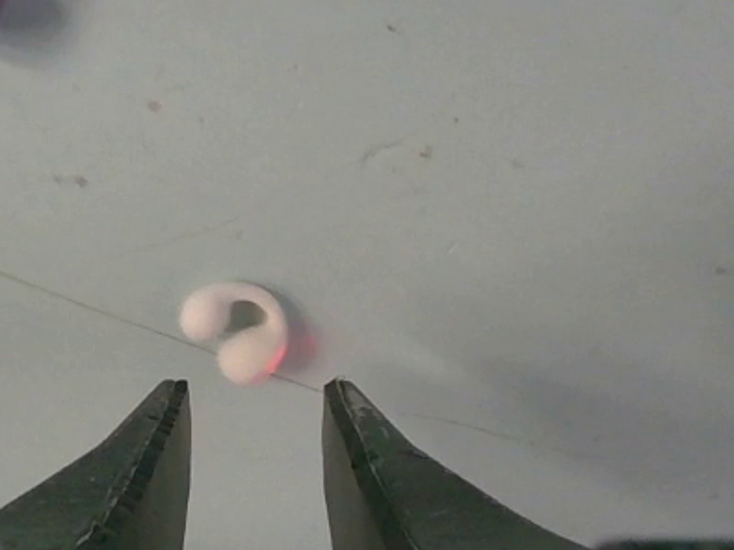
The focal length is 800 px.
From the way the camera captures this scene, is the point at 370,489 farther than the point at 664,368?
No

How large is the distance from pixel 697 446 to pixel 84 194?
194 millimetres

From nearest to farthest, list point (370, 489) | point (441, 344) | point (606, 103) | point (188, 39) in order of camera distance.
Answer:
point (370, 489)
point (188, 39)
point (606, 103)
point (441, 344)

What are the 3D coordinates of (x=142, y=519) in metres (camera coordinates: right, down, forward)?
(-0.024, 0.026, 0.081)

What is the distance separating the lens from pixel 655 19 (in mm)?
191

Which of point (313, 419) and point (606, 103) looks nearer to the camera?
point (606, 103)

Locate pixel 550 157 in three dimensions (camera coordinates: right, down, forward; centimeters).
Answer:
(4.3, -2.8, 20.1)

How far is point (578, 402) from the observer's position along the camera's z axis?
23.8 centimetres

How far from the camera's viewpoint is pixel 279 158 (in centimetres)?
18.7

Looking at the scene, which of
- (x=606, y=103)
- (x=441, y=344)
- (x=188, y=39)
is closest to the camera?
(x=188, y=39)

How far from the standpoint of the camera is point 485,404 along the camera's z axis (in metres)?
0.232

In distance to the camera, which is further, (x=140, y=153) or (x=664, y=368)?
(x=664, y=368)

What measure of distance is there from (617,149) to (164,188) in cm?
11.0

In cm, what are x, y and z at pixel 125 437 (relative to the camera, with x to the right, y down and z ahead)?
(-3.3, 2.2, 10.6)

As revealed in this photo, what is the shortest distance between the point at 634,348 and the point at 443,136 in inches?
3.42

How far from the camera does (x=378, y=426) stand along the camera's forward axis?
4.60 inches

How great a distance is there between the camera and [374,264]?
205 mm

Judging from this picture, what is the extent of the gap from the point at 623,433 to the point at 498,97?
0.114m

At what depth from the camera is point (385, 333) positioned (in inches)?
8.45

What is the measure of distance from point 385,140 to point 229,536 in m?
0.129

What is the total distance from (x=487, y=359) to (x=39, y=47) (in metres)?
0.139

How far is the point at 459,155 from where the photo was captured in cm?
19.6

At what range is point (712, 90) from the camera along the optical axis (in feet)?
0.662
